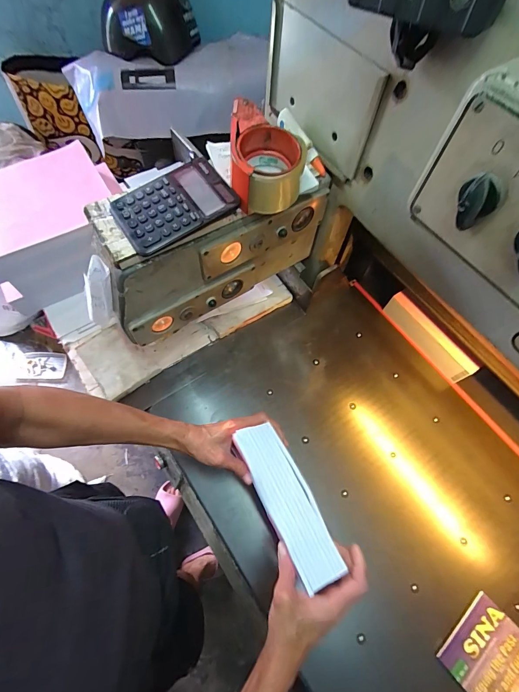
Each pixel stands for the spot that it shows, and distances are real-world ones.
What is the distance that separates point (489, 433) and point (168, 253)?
671 mm

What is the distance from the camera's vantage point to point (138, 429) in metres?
0.437

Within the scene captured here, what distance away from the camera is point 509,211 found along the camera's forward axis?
0.272 m

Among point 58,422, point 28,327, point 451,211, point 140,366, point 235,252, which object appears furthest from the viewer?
point 28,327

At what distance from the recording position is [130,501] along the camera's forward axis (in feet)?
1.594

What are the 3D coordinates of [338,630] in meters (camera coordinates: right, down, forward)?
(0.122, 0.450, 0.464)

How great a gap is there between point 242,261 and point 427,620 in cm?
64.0

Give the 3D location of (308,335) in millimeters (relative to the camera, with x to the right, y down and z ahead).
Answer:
(104, -18, 697)

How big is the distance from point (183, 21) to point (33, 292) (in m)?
0.810

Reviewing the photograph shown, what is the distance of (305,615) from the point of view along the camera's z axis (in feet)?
1.107

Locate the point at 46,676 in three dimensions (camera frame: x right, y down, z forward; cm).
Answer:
(-13.5, 20.8, 17.7)

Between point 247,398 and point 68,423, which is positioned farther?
point 247,398

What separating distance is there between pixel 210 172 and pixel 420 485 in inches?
24.42

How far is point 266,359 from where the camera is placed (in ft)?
2.186

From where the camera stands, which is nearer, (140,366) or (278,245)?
(278,245)

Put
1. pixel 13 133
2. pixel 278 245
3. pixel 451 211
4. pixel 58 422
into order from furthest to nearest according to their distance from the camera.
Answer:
pixel 13 133, pixel 278 245, pixel 58 422, pixel 451 211

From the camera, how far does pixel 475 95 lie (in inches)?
10.21

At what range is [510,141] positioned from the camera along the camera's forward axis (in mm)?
251

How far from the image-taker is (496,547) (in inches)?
20.75

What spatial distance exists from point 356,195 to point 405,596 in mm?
636

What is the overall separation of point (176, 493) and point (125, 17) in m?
1.500

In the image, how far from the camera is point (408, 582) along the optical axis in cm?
49.6

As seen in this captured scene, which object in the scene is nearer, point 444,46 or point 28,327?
point 444,46
